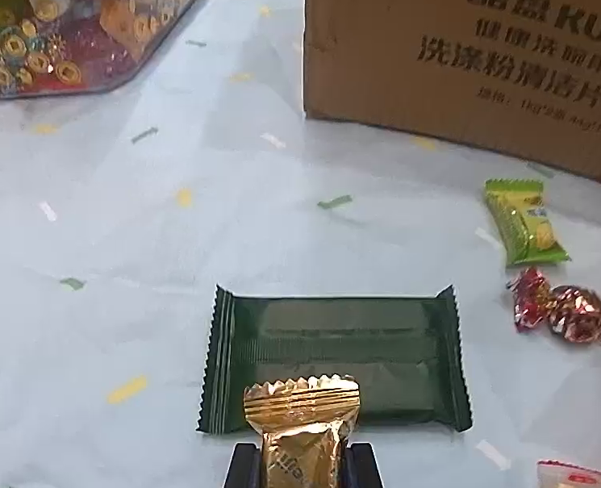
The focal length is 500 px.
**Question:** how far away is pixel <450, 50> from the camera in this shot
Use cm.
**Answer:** ~20.2cm

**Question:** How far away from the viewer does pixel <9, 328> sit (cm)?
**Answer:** ~18.1cm

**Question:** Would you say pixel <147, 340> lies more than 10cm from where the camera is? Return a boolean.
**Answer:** true

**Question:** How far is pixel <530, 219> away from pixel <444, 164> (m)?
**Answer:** ~0.054m

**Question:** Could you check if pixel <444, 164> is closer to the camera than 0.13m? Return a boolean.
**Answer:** false

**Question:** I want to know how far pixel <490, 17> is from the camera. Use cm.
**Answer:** ~18.2cm

